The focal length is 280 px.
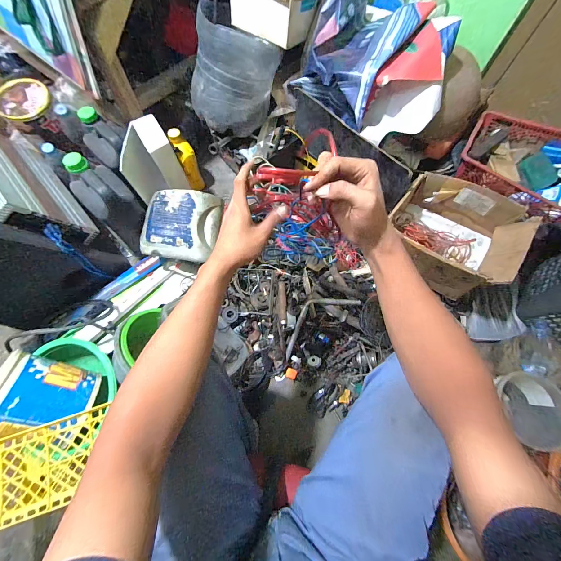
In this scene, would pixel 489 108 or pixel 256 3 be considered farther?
pixel 489 108

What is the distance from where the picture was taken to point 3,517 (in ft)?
1.476

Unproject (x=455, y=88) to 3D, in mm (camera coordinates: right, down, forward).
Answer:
(428, -469, 686)

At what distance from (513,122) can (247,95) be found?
2.523 ft

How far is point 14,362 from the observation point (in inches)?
23.96

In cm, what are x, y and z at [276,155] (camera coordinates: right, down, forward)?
(-1.2, -40.7, 91.5)

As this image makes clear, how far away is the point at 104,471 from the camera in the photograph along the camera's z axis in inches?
10.35

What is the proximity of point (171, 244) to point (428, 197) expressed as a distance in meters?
0.742

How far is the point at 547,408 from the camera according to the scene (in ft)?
2.318

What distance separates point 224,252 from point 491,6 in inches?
35.67

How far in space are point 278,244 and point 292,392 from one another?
433 mm

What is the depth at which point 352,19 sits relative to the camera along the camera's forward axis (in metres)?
0.672

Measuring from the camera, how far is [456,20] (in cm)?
59.5

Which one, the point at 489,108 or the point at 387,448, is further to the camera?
the point at 489,108

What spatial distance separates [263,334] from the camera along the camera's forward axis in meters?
0.853

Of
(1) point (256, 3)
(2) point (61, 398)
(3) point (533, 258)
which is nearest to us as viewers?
(2) point (61, 398)

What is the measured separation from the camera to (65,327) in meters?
0.789

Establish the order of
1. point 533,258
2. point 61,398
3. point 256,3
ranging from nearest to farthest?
point 61,398, point 256,3, point 533,258

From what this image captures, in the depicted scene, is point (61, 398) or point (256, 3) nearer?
point (61, 398)

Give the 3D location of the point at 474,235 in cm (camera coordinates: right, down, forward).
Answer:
(55.5, -13.0, 80.5)

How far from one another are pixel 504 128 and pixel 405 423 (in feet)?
3.040

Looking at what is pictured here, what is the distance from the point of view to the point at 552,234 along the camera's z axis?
29.50 inches

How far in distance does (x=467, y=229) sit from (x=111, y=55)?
3.450ft
